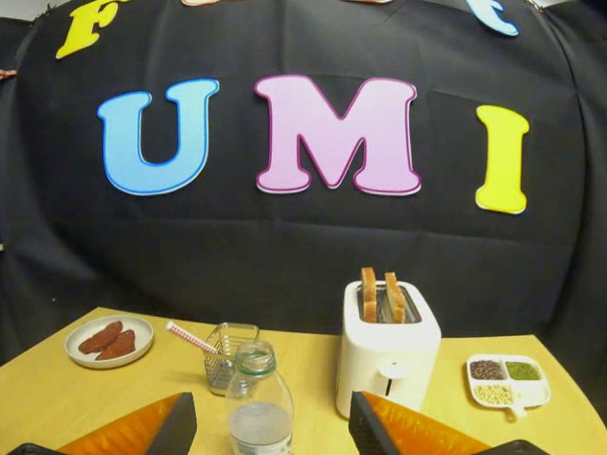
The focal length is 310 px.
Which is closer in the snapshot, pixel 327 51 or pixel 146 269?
pixel 327 51

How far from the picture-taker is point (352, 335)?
34.9cm

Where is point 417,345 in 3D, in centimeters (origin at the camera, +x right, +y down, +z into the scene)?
(13.4, 14.8, 32.0)

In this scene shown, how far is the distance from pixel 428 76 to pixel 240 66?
1.408ft

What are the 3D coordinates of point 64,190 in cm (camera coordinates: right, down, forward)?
(-65.9, -15.1, 69.8)

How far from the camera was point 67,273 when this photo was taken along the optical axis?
29.45 inches

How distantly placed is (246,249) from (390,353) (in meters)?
0.44

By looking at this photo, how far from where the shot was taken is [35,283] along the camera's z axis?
0.74m

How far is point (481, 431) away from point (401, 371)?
19.6 cm

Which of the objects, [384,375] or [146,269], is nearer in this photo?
[384,375]

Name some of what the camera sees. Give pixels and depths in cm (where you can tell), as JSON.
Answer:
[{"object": "glass cup", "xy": [224, 362]}, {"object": "uncapped bottle", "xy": [259, 423], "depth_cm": 19.3}]

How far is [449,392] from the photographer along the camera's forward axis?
40.4 cm

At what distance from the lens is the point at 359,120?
2.094 feet

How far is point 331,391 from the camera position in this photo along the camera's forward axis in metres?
0.43

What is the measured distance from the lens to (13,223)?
2.275 ft

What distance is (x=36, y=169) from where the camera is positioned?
0.70 m

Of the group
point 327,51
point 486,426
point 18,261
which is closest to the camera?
point 486,426

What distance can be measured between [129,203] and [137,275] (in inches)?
8.29
